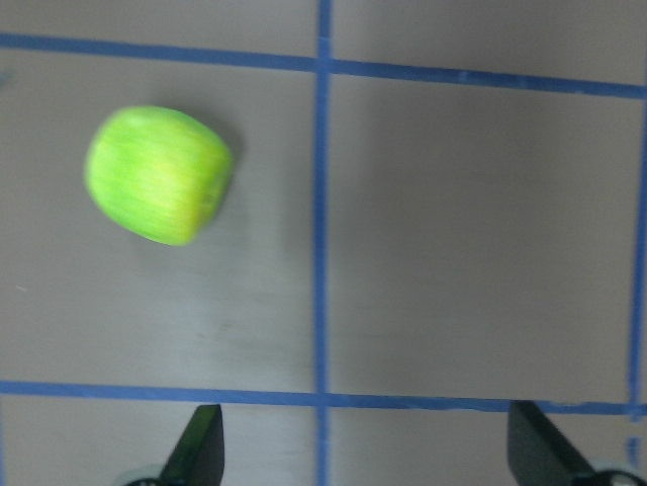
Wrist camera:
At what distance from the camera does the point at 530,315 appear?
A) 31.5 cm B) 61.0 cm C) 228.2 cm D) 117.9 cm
A
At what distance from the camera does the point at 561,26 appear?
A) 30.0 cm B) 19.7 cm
A
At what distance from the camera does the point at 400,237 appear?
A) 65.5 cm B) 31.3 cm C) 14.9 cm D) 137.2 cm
B
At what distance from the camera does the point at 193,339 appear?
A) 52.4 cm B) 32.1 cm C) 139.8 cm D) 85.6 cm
B
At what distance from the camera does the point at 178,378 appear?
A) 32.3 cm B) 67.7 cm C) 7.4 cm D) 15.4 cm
A
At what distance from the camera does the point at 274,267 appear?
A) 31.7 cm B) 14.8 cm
A
